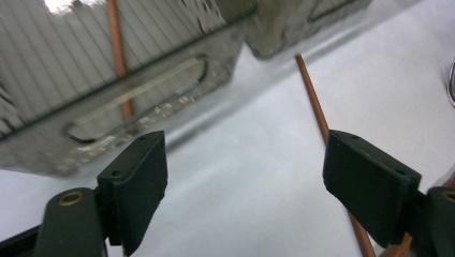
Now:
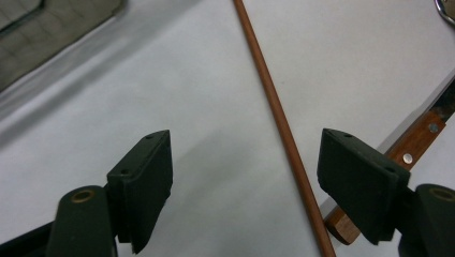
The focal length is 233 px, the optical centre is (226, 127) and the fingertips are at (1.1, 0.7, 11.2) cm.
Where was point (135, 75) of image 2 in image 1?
[235, 129]
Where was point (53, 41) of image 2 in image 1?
[177, 100]
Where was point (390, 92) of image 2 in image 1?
[421, 161]
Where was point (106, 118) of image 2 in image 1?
[212, 159]
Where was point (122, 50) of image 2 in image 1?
[226, 110]
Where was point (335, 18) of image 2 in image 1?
[377, 102]
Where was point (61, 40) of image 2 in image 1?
[183, 99]
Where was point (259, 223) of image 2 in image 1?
out of view
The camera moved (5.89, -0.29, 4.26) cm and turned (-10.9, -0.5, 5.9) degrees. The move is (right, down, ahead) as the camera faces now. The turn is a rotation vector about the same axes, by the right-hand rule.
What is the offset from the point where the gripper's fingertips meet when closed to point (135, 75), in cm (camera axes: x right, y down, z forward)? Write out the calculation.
Same point in image 1: (235, 129)
Lens distortion: small
Without the rotation = (235, 129) rotated by (10.9, 0.5, -5.9) degrees = (235, 83)
Disparity in x = 235 - 135 = 100 px
Pixels from centre = 235 - 226 = 9 px
Depth = (focal length * move right - pixels from centre * move ahead) / disparity = (233 * 5.89 - 9 * 4.26) / 100 = (1372.37 - 38.34) / 100 = 1334.03 / 100 = 13.3 cm
Right of the camera = (x - centre x) * depth / focal length = (135 - 226) * 13.3 / 233 = -5.2 cm
Down from the camera = (y - centre y) * depth / focal length = (75 - 127) * 13.3 / 233 = -3.0 cm
Offset = (right, down, depth) - fingertips = (-5.2, -3.0, 13.3) - (1.1, 0.7, 11.2) = (-6.3, -3.7, 2.1) cm
Is that point where the fingertips would close? no
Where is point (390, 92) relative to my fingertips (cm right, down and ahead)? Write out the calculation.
Same point in image 1: (421, 161)
Lens distortion: small
Without the rotation = (421, 161) rotated by (10.9, 0.5, -5.9) degrees = (424, 96)
Disparity in x = 424 - 390 = 34 px
Pixels from centre = 424 - 226 = 198 px
Depth = (focal length * move right - pixels from centre * move ahead) / disparity = (233 * 5.89 - 198 * 4.26) / 34 = (1372.37 - 843.48) / 34 = 528.89 / 34 = 15.6 cm
Right of the camera = (x - centre x) * depth / focal length = (390 - 226) * 15.6 / 233 = 11.0 cm
Down from the camera = (y - centre y) * depth / focal length = (92 - 127) * 15.6 / 233 = -2.3 cm
Offset = (right, down, depth) - fingertips = (11.0, -2.3, 15.6) - (1.1, 0.7, 11.2) = (9.9, -3.0, 4.4) cm
Is that point where the fingertips would close? no
